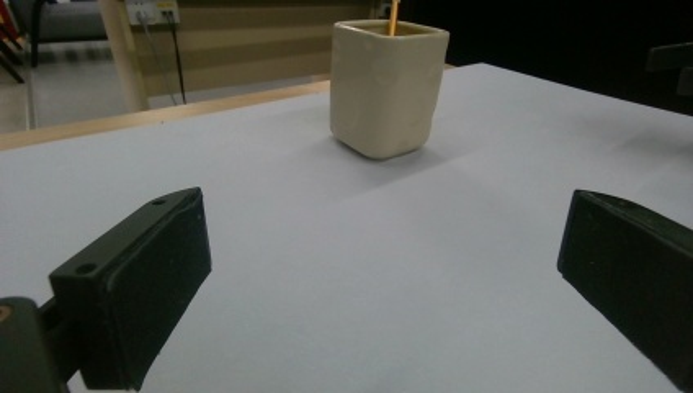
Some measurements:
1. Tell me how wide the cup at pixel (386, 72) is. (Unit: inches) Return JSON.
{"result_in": 3.9}
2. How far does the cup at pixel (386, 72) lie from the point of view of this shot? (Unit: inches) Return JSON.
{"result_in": 11.0}
